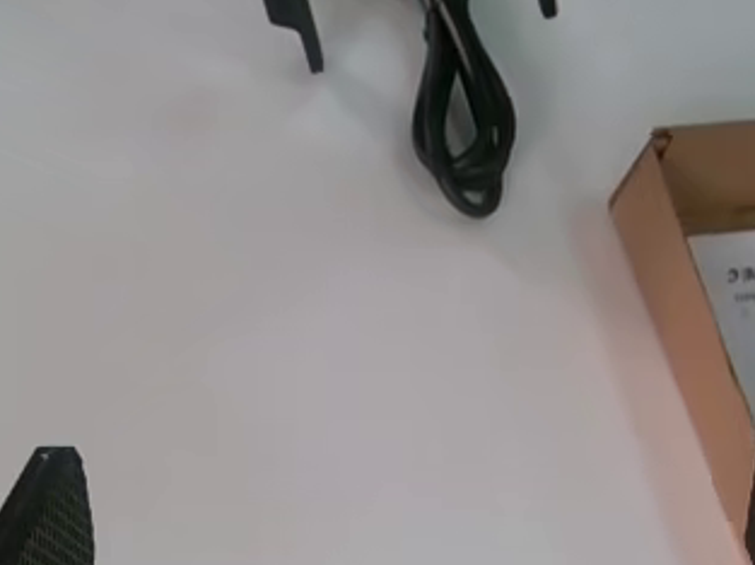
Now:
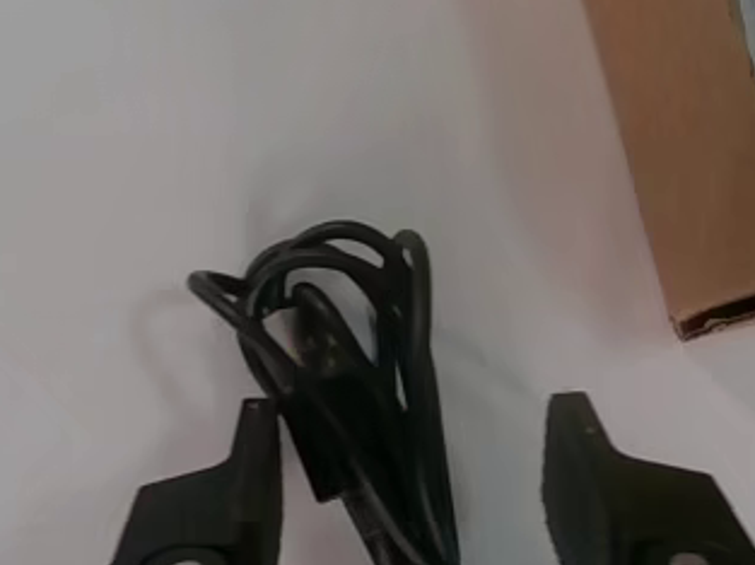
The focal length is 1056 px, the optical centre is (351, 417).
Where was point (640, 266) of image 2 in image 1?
out of view
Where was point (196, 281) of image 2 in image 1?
out of view
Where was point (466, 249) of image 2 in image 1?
out of view
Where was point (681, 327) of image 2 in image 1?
out of view
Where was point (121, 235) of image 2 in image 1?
out of view
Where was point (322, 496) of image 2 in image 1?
out of view
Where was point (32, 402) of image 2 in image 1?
out of view
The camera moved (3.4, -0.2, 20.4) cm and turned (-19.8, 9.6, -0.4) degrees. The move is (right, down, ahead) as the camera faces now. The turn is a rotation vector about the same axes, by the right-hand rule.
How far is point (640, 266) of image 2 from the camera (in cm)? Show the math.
Match in image 1: out of view, so can't triangulate
Depth by eye ~ 21.3 cm
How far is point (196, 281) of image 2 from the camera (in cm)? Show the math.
Match in image 1: out of view, so can't triangulate
Depth by eye ~ 17.3 cm
